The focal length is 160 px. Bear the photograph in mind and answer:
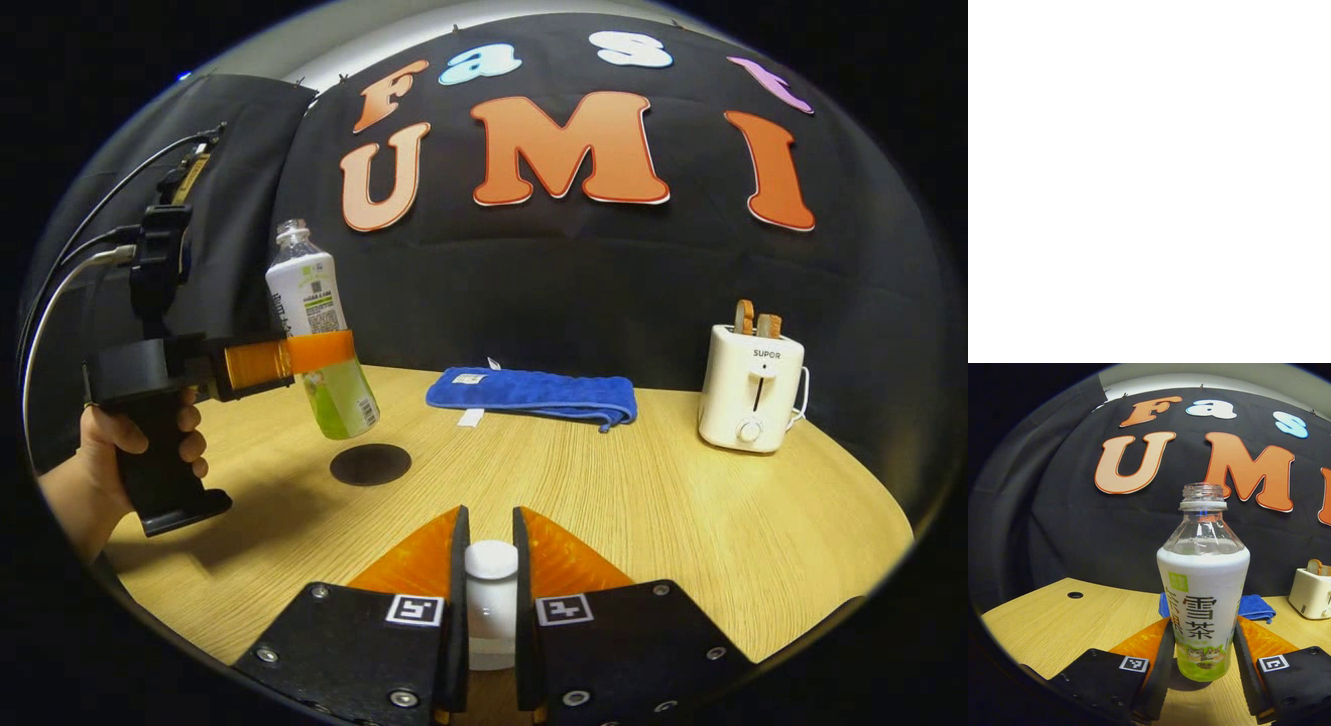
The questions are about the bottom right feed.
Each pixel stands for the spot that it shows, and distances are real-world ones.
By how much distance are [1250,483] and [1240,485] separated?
3.7 centimetres

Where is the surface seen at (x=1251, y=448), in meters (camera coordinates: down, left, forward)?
(-0.414, -0.331, 0.402)

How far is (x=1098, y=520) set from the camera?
0.554 metres

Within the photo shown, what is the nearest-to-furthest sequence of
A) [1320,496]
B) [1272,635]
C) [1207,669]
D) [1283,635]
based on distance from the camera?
[1272,635] < [1207,669] < [1283,635] < [1320,496]

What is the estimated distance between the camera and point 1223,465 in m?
0.428

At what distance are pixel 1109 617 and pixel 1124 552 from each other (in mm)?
249

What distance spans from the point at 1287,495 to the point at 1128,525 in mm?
566

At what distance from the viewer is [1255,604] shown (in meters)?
0.380

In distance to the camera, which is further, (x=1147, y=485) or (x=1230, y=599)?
(x=1147, y=485)

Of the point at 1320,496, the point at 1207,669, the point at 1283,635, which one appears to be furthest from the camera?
the point at 1320,496

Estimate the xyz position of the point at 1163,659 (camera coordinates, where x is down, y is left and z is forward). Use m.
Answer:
(0.079, -0.001, 0.075)

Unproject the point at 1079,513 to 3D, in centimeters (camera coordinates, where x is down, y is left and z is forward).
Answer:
(-13.0, 28.0, 57.2)

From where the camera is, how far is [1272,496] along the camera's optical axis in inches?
15.43

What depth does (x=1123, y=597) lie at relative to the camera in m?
0.499

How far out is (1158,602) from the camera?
0.483 metres

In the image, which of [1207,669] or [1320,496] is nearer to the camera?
[1207,669]

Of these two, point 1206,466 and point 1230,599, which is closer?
point 1230,599

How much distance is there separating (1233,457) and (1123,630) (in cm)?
65.7

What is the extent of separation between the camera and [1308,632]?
0.197 meters

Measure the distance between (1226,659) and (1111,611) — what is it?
365mm

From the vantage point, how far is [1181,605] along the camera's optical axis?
89mm

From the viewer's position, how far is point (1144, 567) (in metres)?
0.534

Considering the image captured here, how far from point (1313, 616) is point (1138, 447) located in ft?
2.982
